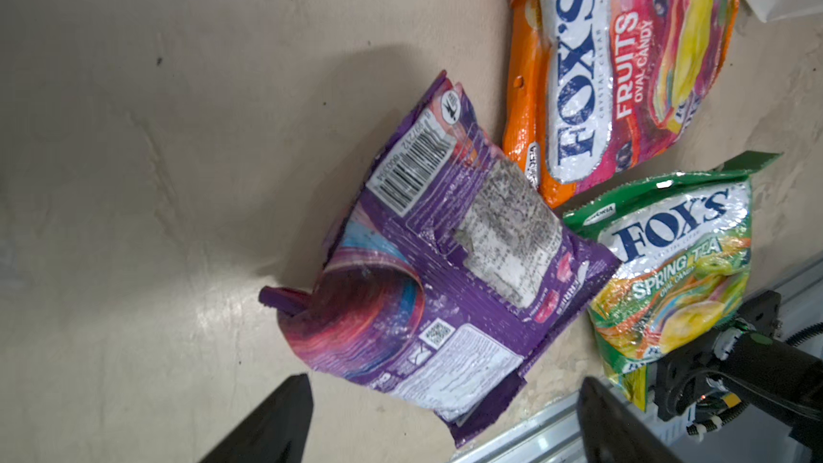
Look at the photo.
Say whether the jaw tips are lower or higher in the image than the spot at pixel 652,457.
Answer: higher
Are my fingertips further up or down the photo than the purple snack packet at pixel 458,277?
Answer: down
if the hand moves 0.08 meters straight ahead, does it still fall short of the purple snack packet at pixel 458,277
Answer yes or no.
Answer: no
